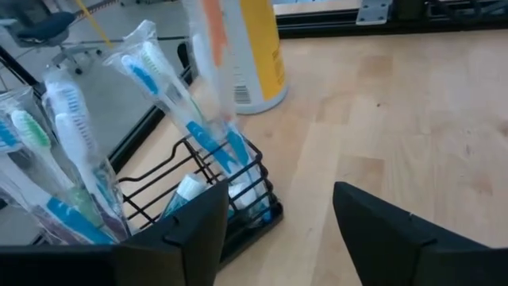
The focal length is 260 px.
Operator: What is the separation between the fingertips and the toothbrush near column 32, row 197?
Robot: roughly 15.1 cm
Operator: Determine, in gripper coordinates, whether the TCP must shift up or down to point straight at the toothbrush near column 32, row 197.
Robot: down
